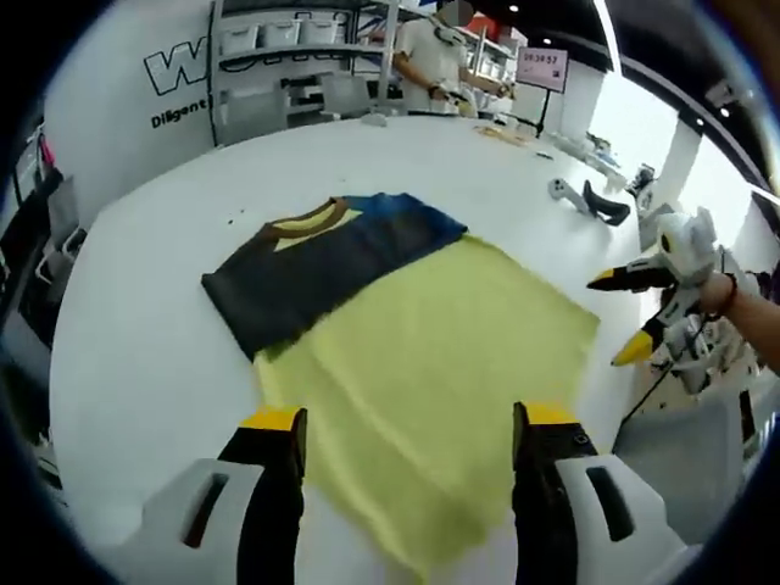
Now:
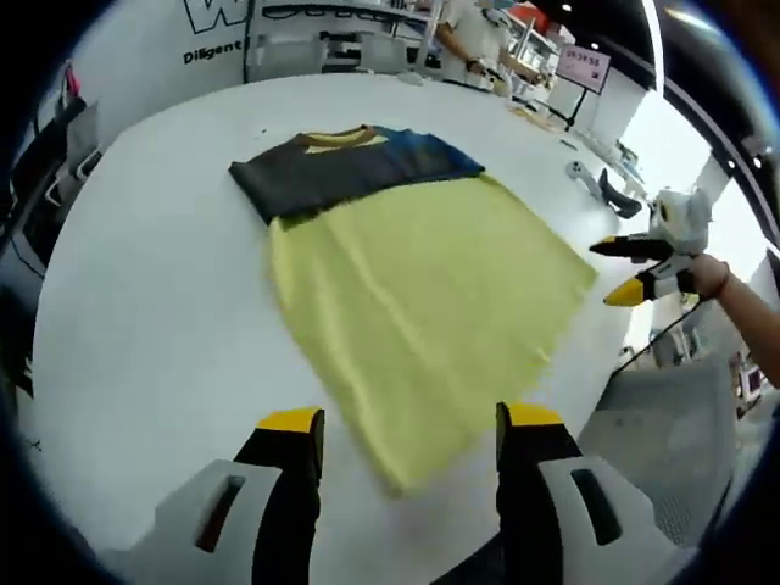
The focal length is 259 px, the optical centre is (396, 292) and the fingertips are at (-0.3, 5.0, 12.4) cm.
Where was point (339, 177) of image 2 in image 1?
[315, 283]
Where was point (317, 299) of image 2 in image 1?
[317, 440]
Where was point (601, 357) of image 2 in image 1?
[610, 410]
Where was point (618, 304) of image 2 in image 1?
[626, 363]
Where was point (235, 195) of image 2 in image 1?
[213, 316]
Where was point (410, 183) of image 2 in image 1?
[391, 270]
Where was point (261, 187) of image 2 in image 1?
[236, 310]
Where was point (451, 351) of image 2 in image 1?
[458, 462]
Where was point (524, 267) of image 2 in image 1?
[522, 343]
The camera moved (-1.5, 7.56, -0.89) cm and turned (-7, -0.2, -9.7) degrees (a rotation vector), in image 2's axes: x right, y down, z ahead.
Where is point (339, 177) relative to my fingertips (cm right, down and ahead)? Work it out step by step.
Same point in image 1: (315, 283)
Lens distortion: too large to triangulate
Depth ~ 27.8 cm
Right of the camera ~ -6.7 cm
Down from the camera ~ -13.5 cm
Offset = (right, down, depth) - fingertips = (-6.7, -13.5, 27.8) - (-0.3, 5.0, 12.4) = (-6.4, -18.5, 15.4) cm
Would the fingertips close on that exact spot? no
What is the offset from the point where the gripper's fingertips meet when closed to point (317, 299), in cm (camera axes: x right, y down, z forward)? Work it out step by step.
Same point in image 1: (317, 440)
Lens distortion: too large to triangulate
Depth ~ 18.9 cm
Right of the camera = (x - centre x) * depth / focal length = (317 - 396) * 18.9 / 259 = -5.8 cm
Down from the camera = (y - centre y) * depth / focal length = (299 - 292) * 18.9 / 259 = 0.5 cm
Offset = (right, down, depth) - fingertips = (-5.8, 0.5, 18.9) - (-0.3, 5.0, 12.4) = (-5.5, -4.5, 6.5) cm
Would the fingertips close on that exact spot? no
